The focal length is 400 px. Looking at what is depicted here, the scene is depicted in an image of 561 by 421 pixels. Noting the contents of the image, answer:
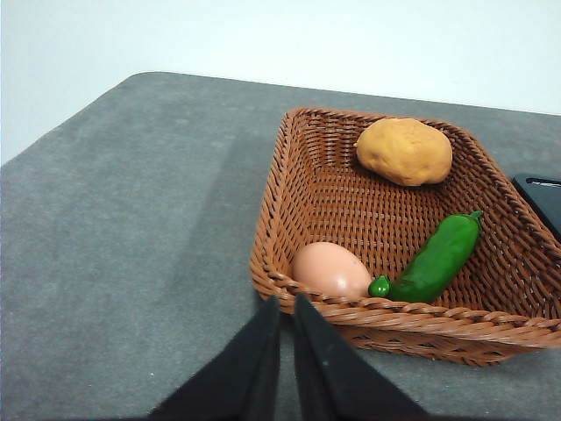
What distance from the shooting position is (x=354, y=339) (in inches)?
9.26

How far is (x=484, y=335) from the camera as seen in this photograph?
193 millimetres

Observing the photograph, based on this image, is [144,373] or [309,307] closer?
[309,307]

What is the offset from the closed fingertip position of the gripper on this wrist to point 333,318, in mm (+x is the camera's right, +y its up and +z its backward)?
(22, -23, -72)

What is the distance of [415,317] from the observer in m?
0.20

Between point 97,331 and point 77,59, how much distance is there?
0.61 m

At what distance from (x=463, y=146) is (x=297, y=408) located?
302 millimetres

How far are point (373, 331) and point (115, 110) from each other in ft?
1.52

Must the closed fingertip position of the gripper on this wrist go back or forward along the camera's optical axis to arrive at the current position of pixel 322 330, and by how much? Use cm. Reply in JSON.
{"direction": "back", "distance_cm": 2.6}

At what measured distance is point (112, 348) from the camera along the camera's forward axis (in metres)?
0.23

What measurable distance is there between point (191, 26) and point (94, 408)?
1.993 feet

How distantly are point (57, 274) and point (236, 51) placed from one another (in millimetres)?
511

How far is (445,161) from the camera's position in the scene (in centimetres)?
38.0

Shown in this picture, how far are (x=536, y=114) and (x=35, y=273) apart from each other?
2.556ft

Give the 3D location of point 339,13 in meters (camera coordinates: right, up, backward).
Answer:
(0.084, 0.314, -0.636)

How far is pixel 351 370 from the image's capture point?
8.0cm

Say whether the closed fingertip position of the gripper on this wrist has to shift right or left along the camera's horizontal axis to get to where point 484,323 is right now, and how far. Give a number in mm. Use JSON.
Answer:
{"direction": "right", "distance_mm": 96}

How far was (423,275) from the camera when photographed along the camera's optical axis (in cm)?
25.9

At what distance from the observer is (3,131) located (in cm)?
76.1

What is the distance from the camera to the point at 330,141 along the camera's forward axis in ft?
1.42

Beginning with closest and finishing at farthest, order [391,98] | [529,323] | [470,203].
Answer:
[529,323] → [470,203] → [391,98]

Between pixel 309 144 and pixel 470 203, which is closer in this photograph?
pixel 470 203

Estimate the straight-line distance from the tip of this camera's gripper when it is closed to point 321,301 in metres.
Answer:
0.08

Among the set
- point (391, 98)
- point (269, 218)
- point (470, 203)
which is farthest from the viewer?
point (391, 98)

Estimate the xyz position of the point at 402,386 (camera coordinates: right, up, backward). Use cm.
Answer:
(6.8, -10.2, -23.4)

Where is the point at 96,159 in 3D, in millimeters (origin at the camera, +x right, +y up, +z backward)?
(-198, 54, -417)
